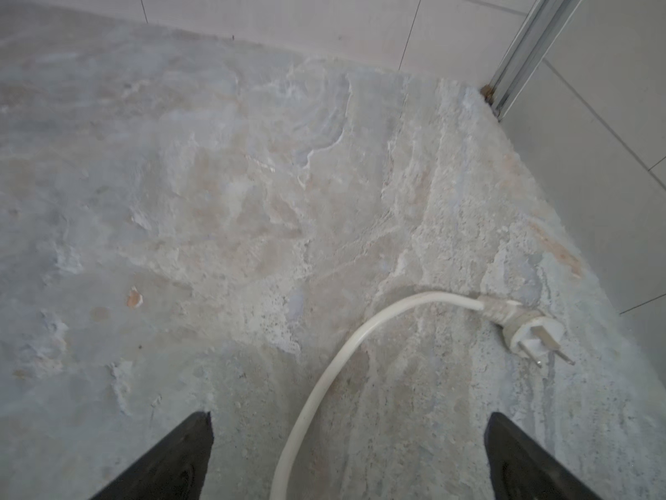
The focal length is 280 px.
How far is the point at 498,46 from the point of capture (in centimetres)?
39.0

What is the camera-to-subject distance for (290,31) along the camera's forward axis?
1.191 ft

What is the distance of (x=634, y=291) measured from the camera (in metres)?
0.260

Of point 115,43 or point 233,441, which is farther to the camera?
point 115,43

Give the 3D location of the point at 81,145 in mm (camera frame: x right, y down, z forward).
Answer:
(-177, -69, 208)

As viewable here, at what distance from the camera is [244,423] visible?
0.131m

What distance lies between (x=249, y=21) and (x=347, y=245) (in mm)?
312

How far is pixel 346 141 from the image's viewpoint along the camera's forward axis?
270mm

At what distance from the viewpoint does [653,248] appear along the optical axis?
250 mm

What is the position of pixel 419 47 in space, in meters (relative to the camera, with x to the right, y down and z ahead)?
(0.115, -0.249, 0.386)

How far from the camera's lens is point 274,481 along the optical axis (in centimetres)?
12.0

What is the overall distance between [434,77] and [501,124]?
0.139 m

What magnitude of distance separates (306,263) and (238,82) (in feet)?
0.676

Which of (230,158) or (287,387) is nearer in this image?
(287,387)

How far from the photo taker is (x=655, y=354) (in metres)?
0.240

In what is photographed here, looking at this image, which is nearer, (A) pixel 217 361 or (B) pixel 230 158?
(A) pixel 217 361

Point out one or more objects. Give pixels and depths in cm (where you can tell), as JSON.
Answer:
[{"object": "cord", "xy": [345, 346]}, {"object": "plug", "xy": [526, 336], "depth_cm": 16.4}]

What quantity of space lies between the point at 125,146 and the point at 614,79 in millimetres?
459
